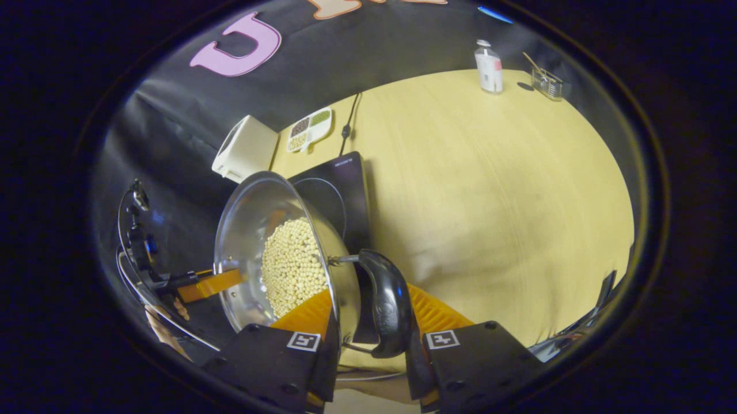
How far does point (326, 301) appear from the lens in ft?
0.36

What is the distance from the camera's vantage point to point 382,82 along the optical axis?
443 mm

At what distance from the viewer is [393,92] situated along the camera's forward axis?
1.360ft

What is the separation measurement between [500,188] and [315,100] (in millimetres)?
587

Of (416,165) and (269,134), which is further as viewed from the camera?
(269,134)

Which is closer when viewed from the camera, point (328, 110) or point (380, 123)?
point (380, 123)

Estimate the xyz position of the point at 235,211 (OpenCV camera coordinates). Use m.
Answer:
(-0.197, 0.000, 0.221)

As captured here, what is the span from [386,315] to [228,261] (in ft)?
0.90

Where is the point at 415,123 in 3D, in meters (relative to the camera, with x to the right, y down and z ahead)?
(0.098, -0.211, 0.339)

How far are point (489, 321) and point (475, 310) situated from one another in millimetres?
177

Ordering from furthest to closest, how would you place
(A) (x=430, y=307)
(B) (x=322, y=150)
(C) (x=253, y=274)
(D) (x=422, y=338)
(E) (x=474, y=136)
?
(B) (x=322, y=150), (E) (x=474, y=136), (C) (x=253, y=274), (A) (x=430, y=307), (D) (x=422, y=338)

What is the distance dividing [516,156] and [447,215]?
0.18m

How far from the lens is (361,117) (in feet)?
1.37

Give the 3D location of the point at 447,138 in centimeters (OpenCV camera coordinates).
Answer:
(14.5, -15.4, 29.6)

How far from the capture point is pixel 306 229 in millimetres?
215

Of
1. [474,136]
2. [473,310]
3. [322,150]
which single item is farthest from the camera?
[322,150]

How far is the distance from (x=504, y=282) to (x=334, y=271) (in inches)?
9.00

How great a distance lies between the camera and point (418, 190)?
28.7 centimetres

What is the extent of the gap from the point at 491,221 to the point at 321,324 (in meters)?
0.25

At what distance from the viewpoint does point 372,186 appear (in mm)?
330

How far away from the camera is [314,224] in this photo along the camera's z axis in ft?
0.38

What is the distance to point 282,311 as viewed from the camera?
0.20m

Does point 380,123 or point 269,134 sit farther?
point 269,134
